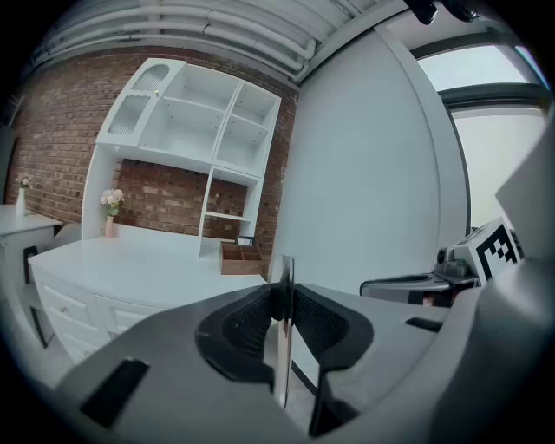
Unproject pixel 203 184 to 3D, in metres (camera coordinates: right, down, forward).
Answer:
(-0.545, -0.269, 0.854)

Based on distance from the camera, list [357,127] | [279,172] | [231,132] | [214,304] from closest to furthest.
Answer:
[214,304], [357,127], [231,132], [279,172]

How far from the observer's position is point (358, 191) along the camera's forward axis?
0.61 m

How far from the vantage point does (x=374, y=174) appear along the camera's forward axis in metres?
0.55

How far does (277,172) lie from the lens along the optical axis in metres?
1.14

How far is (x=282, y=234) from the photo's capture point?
109.4cm

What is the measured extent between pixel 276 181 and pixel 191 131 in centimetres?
77.9

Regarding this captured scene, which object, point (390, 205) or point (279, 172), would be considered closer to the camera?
point (390, 205)

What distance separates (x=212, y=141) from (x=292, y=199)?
2.431 feet

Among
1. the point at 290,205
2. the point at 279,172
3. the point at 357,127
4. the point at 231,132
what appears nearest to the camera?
the point at 357,127

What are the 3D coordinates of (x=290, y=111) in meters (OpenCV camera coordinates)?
(0.130, -1.174, 1.152)

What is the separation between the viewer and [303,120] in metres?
1.06

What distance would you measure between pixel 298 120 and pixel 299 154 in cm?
44.4

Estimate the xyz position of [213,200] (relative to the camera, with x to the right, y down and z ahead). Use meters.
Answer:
(-0.479, -0.152, 0.902)

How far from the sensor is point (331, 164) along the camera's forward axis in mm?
770

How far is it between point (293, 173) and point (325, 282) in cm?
86.5

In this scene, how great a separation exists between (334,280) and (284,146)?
3.865 ft

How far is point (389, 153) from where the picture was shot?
477mm

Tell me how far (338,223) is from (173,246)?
97.3 centimetres

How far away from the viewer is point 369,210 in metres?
0.55

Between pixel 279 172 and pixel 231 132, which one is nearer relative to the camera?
pixel 231 132

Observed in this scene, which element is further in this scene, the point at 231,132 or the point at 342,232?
the point at 231,132

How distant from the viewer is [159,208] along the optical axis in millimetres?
719
